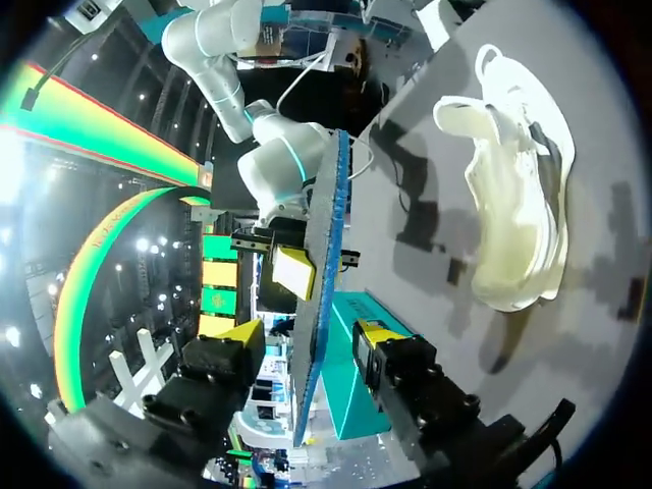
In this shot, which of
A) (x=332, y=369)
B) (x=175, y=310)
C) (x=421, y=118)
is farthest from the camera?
(x=175, y=310)

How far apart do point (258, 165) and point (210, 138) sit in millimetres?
7597

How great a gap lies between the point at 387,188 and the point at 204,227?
24.238 ft

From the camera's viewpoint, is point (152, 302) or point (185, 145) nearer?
point (152, 302)

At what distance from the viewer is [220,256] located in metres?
6.725

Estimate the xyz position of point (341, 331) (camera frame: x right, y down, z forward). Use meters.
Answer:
(0.080, 0.307, 0.708)

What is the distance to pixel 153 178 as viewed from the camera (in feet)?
13.591

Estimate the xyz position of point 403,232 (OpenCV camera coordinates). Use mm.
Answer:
(206, -27, 495)

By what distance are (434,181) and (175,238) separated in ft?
22.293

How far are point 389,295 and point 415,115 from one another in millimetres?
466

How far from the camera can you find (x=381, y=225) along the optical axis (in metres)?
0.626

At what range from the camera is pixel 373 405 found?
1.183 ft

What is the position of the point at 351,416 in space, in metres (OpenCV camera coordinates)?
(0.072, 0.375, 0.355)

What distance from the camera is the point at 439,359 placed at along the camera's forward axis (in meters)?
0.307

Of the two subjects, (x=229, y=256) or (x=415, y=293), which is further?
(x=229, y=256)

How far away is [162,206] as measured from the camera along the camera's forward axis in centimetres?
463.5

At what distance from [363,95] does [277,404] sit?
23.519 ft

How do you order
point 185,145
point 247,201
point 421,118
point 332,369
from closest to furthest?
point 421,118 < point 332,369 < point 247,201 < point 185,145

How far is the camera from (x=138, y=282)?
394.9cm

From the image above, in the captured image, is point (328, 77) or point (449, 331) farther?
point (328, 77)

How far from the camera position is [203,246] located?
21.672ft

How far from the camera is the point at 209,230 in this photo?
6731mm

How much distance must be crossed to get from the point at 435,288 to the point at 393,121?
1.542ft
